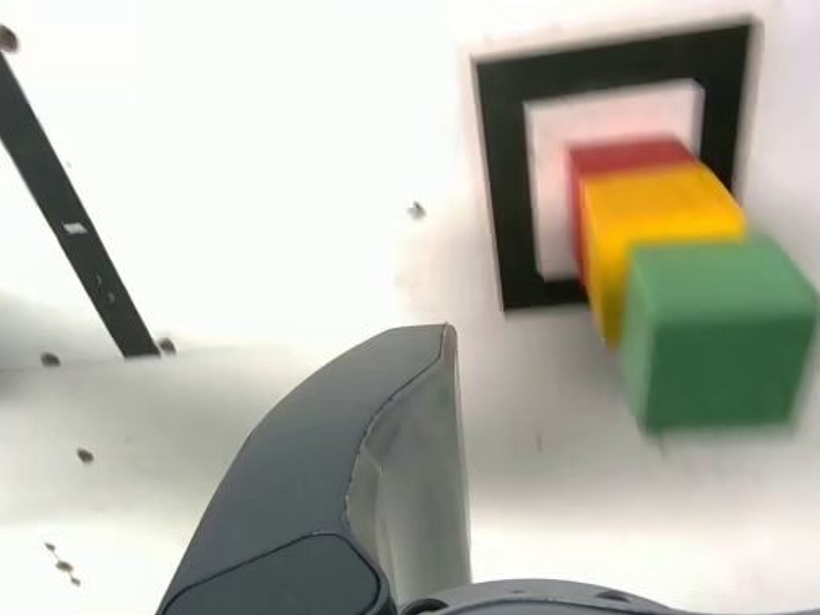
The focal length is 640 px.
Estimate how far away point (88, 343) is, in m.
0.310
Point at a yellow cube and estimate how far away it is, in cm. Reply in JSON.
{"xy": [674, 203], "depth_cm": 18.7}
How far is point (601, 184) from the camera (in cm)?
20.7
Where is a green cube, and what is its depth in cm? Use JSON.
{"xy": [721, 315], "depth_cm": 15.0}
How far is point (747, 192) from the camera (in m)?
0.247
